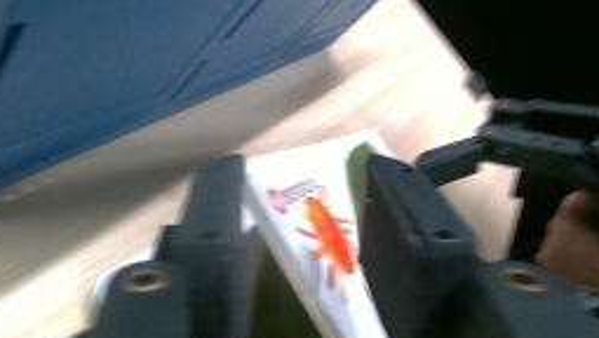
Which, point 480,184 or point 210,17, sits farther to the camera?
point 480,184

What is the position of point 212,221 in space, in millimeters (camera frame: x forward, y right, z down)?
(80, -14, 8)

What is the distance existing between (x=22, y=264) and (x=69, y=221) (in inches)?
0.77

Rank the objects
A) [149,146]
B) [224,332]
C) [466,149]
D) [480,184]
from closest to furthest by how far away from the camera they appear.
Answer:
[224,332], [149,146], [466,149], [480,184]

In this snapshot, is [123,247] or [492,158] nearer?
[123,247]

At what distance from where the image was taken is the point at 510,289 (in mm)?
69

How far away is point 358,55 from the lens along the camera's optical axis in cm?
35.1

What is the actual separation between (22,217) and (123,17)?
0.07 meters

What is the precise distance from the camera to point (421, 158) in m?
0.27

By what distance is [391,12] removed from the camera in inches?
17.44

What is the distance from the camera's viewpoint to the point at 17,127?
0.360 ft

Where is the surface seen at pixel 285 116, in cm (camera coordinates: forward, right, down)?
(25.5, -0.8, -2.6)

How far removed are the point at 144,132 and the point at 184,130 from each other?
0.02m

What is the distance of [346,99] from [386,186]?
21.8 centimetres

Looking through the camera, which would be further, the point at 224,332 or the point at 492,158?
the point at 492,158

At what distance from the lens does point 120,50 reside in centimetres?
11.3

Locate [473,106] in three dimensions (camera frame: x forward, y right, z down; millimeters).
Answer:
(464, 152, -55)

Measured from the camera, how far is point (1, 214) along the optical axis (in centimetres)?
13.6

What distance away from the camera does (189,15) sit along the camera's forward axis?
12.2cm

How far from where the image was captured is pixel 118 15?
0.317 feet

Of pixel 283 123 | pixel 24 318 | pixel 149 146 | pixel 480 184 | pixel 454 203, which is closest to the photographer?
pixel 24 318

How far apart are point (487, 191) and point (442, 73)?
12.1 centimetres

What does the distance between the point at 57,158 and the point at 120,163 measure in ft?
0.09
